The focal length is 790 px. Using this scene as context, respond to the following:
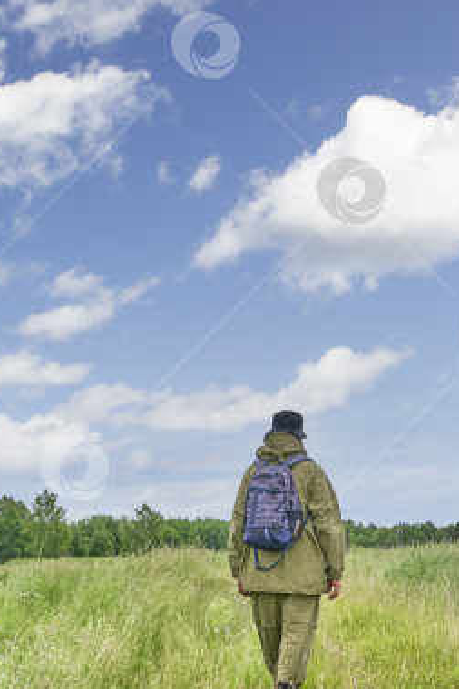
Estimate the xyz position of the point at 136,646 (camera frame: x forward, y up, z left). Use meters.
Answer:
(8.17, -3.19, 0.98)

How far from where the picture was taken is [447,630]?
30.4 feet

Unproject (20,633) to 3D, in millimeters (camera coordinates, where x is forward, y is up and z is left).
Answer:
(8533, -3225, 2310)

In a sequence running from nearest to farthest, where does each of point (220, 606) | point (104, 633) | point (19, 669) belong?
point (19, 669) < point (104, 633) < point (220, 606)

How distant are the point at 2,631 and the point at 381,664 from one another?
13.9ft

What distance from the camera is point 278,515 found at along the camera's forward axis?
21.4 feet

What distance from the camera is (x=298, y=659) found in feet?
21.4

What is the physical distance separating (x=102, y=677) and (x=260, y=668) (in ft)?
6.68

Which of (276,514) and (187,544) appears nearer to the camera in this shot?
(276,514)

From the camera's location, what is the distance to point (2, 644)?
26.4ft

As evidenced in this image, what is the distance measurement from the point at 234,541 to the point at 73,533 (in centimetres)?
5862

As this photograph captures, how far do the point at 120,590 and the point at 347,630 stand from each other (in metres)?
3.39

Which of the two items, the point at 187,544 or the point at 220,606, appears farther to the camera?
the point at 187,544

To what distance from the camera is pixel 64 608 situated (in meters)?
10.2

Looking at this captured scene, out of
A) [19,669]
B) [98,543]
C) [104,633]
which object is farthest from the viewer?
[98,543]

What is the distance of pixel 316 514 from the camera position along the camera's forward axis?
677 cm

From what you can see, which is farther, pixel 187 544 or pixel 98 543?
pixel 98 543

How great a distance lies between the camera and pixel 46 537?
161ft

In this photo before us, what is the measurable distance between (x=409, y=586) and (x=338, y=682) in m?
8.83

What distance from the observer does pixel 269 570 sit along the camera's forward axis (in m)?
6.70

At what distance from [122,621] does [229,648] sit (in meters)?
1.30

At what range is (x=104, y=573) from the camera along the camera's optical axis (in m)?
13.0

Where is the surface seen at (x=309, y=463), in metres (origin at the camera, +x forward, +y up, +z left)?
(6.85, -1.05, -0.68)
